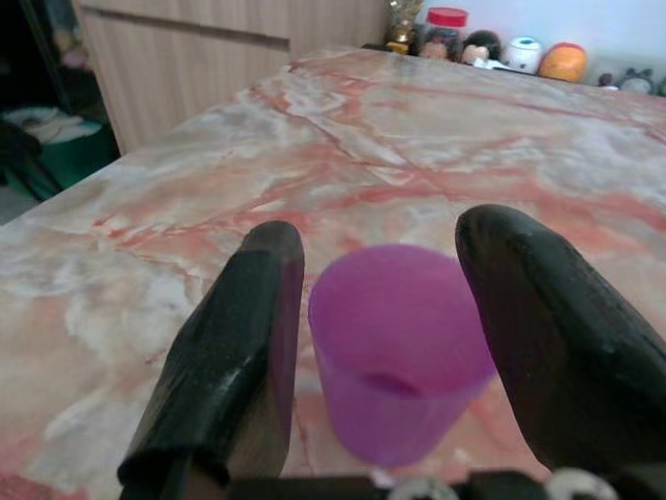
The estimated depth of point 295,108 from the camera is 52 cm.
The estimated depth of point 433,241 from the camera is 32 cm.
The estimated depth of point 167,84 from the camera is 99 cm.
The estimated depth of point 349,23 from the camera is 96 cm.
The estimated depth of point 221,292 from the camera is 7 cm.
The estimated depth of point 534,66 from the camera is 109 cm.
